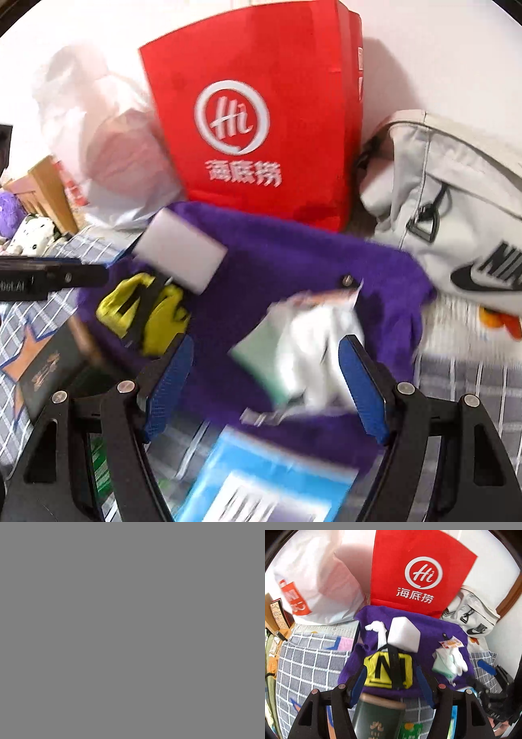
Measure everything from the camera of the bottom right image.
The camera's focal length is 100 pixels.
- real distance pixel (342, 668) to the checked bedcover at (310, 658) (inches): 3.8
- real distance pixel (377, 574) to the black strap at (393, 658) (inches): 7.4
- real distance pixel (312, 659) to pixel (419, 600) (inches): 12.4
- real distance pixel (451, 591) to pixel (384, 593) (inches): 7.0
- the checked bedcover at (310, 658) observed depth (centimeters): 18.2
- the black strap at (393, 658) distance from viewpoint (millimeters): 200
